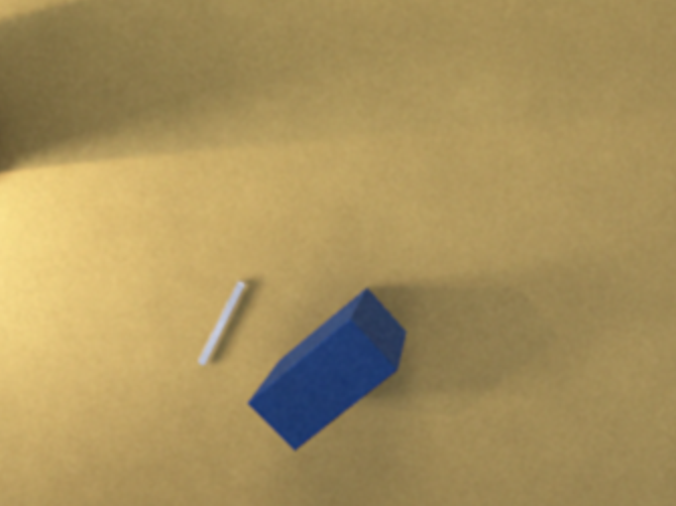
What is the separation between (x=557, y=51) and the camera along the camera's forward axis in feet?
1.25

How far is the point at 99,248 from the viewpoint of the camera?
45.1 centimetres

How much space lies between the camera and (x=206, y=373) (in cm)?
45.5

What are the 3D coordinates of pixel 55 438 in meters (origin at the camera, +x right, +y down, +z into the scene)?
(-0.195, 0.133, 0.484)

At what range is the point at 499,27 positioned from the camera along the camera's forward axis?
384 millimetres

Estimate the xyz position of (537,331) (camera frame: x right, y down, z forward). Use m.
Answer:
(0.131, 0.052, 0.411)

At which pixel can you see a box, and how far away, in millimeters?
(331, 369), 362 millimeters

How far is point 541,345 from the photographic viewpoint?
0.41 meters

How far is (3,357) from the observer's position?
0.48m

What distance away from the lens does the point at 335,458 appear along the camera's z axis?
0.45 m

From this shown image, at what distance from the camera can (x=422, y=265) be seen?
416 millimetres
